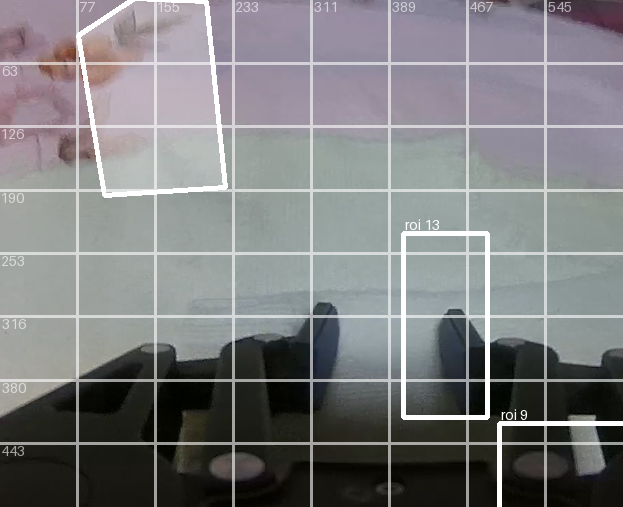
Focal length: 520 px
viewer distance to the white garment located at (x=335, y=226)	18.3 cm
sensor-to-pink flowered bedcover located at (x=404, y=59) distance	27.2 cm
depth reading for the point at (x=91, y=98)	21.3 cm
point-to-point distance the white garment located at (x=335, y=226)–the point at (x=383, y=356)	5.3 cm
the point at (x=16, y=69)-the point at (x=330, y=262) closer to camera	The point at (x=330, y=262)
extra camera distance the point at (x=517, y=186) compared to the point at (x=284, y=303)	5.2 cm
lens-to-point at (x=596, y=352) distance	15.9 cm
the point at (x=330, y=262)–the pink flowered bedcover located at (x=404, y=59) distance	15.7 cm
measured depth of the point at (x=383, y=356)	15.2 cm
